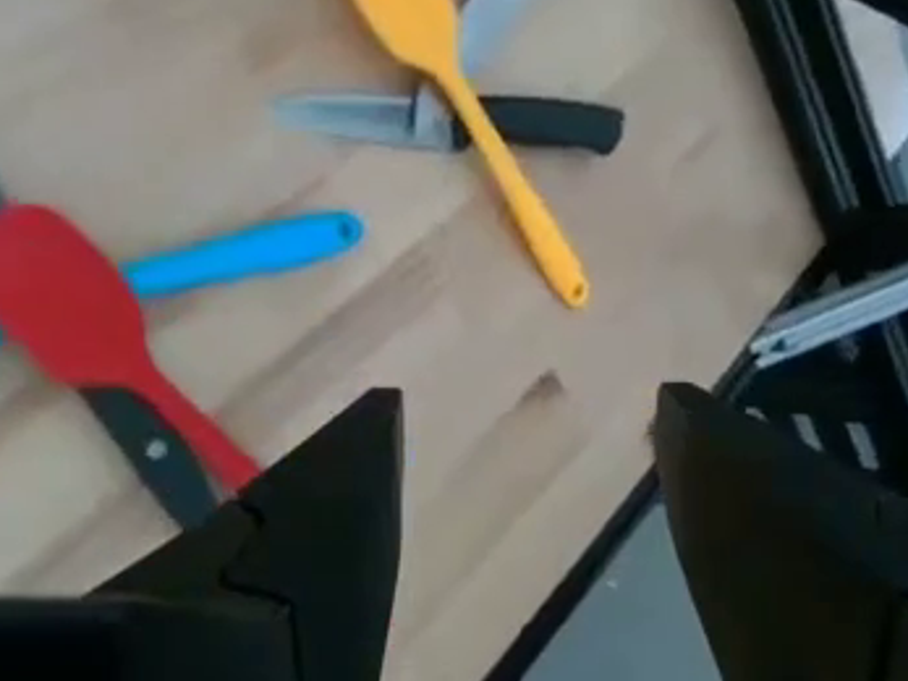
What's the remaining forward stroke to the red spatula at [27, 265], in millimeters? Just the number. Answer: 147
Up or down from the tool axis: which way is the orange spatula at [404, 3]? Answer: up
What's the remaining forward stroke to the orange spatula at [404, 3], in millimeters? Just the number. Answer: 259
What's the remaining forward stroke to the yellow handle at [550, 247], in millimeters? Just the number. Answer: 283
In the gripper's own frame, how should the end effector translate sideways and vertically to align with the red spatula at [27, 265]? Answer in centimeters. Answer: left by 13.9; down by 3.3
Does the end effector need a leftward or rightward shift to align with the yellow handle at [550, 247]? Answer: right
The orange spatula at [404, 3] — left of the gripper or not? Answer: Yes.
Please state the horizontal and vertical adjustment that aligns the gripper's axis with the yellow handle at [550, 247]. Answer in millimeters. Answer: right by 39; down by 73
